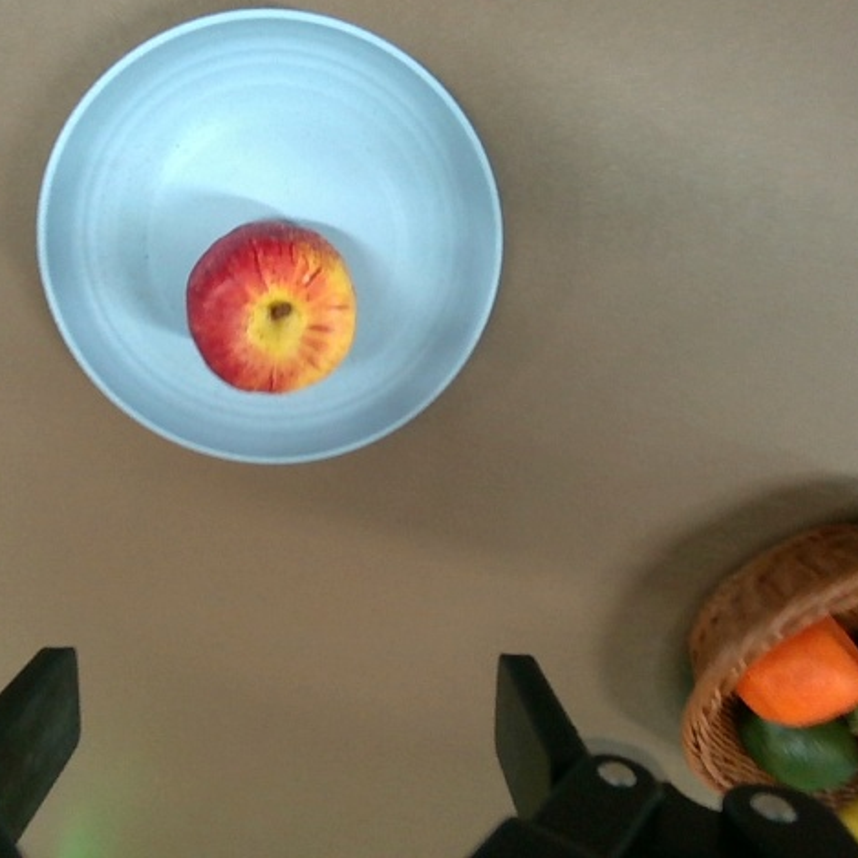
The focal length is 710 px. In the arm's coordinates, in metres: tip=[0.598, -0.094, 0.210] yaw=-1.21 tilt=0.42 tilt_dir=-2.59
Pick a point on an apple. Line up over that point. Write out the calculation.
Apple: pixel (268, 291)
Going straight down, the gripper lands at: (275, 400)
Offset right in the picture ≈ 0.000 m
Offset up in the picture ≈ 0.049 m
Picture right, in the arm's axes = (cos(yaw), sin(yaw)) = (cos(-1.21), sin(-1.21)) = (0.353, -0.936)
Picture up, in the arm's axes = (-sin(yaw), cos(yaw)) = (0.936, 0.353)
Move = offset right × picture right + offset up × picture up = 0.000 × (0.353, -0.936) + 0.049 × (0.936, 0.353) = (0.046, 0.017) m
Target = tip + move = (0.598, -0.094) + (0.046, 0.017) = (0.644, -0.077) m
Distance to move = √(0.046² + 0.017²) = 0.049 m
Lined up before the move (within 0.02 m)? 0.049 ≥ 0.02, so no
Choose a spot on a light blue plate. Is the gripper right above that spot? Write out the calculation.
Light blue plate: pixel (247, 116)
Going straight down, the gripper lands at: (275, 400)
Offset right in the picture ≈ -0.004 m
Offset up in the picture ≈ 0.107 m
Picture right, in the arm's axes = (cos(yaw), sin(yaw)) = (cos(-1.21), sin(-1.21)) = (0.353, -0.936)
Picture up, in the arm's axes = (-sin(yaw), cos(yaw)) = (0.936, 0.353)
Move = offset right × picture right + offset up × picture up = -0.004 × (0.353, -0.936) + 0.107 × (0.936, 0.353) = (0.099, 0.042) m
Target = tip + move = (0.598, -0.094) + (0.099, 0.042) = (0.697, -0.052) m
Distance to move = √(0.099² + 0.042²) = 0.108 m
Lined up (within 0.02 m)? 0.108 ≥ 0.02, so no
